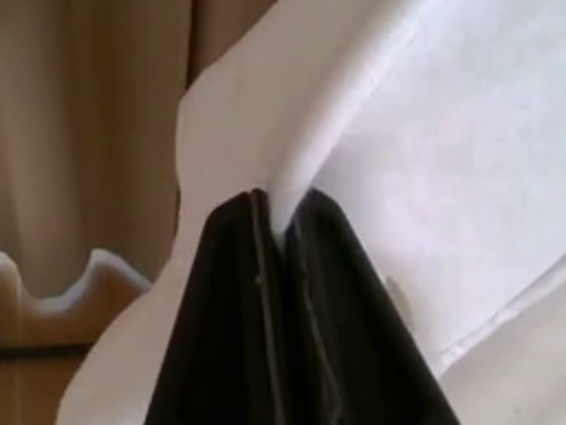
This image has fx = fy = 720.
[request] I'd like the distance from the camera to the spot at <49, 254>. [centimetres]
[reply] 111.8 cm.
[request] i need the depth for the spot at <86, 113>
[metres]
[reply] 0.927 m.
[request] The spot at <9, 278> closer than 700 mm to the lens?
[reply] No.
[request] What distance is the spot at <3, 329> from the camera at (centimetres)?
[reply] 118.3 cm.
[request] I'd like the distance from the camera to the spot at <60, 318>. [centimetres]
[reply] 120.6 cm.
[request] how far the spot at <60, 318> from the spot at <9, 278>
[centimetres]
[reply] 12.3 cm.
